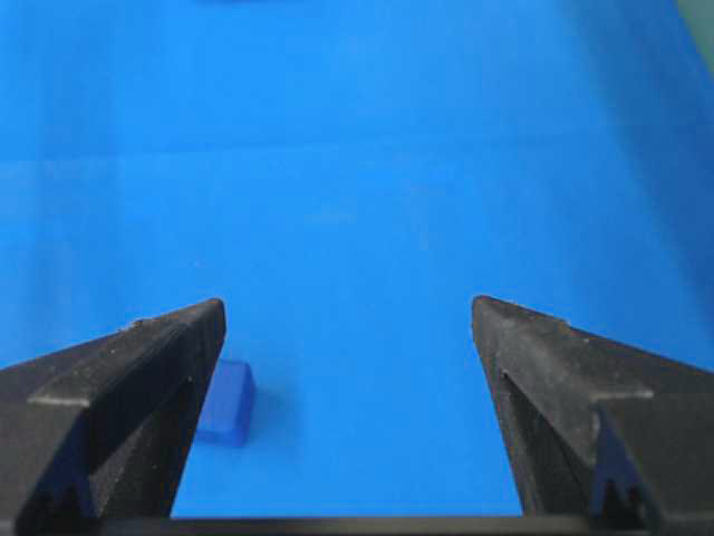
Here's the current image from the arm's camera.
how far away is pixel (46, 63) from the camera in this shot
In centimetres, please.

roughly 58.3 cm

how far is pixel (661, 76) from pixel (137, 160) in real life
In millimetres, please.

roughly 412 mm

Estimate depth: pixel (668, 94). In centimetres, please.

roughly 56.6 cm

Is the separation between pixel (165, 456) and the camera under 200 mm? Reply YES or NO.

YES

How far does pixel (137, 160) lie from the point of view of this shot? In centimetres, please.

roughly 53.5 cm

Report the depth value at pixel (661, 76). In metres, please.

roughly 0.576 m

